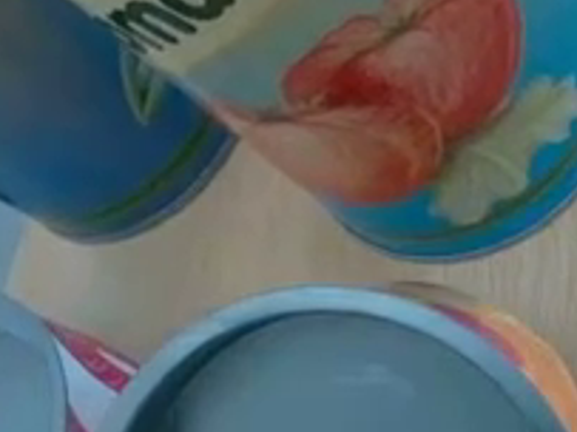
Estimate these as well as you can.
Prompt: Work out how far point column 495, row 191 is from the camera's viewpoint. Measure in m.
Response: The camera is 0.151 metres from point column 495, row 191.

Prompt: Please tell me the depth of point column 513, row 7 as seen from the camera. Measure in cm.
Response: It's roughly 12.5 centimetres from the lens.

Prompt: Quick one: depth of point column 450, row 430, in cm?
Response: Approximately 10.7 centimetres.

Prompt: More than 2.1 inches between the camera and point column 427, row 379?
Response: yes

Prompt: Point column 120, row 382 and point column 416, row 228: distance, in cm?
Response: Approximately 6.2 centimetres.

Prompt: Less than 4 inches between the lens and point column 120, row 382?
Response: no

